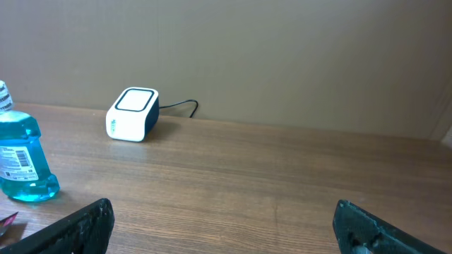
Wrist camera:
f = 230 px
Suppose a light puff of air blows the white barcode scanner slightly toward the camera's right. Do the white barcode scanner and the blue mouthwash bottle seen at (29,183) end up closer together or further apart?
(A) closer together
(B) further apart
B
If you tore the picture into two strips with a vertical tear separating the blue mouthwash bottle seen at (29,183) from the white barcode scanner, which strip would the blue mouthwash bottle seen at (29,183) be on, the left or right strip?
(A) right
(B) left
B
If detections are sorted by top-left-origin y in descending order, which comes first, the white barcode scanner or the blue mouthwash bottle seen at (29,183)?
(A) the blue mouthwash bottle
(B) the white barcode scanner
A
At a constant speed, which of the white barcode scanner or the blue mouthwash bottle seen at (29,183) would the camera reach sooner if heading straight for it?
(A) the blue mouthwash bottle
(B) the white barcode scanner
A
